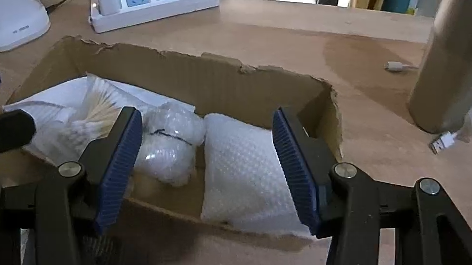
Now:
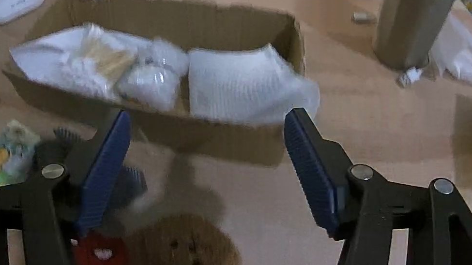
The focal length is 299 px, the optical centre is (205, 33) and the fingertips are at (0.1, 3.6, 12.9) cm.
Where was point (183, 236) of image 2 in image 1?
out of view
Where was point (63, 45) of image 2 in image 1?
[63, 100]
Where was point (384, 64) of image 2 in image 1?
[418, 125]
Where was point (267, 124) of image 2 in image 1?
[294, 232]
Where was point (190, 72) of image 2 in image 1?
[207, 144]
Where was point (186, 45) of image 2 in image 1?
[203, 107]
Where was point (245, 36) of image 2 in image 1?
[272, 102]
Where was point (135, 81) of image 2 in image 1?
[144, 156]
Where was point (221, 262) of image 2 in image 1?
out of view
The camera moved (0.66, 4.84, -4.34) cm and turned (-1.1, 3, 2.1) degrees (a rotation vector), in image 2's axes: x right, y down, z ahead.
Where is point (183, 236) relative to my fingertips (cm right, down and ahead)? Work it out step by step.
Same point in image 1: out of view, so can't triangulate
Estimated depth ≈ 15.5 cm
Right of the camera ≈ -1.4 cm
Down from the camera ≈ 12.6 cm
From the fingertips = (right, down, depth) − fingertips = (-1.4, 12.6, 15.5) − (0.1, 3.6, 12.9) = (-1.5, 9.0, 2.6) cm
Between the fingers? no
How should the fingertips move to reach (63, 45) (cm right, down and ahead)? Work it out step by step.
Same point in image 1: (63, 100)
Lens distortion: too large to triangulate
Estimated depth ≈ 27.8 cm
Right of the camera ≈ -14.4 cm
Down from the camera ≈ 1.1 cm
From the fingertips = (right, down, depth) − fingertips = (-14.4, 1.1, 27.8) − (0.1, 3.6, 12.9) = (-14.5, -2.5, 14.9) cm
Between the fingers? no
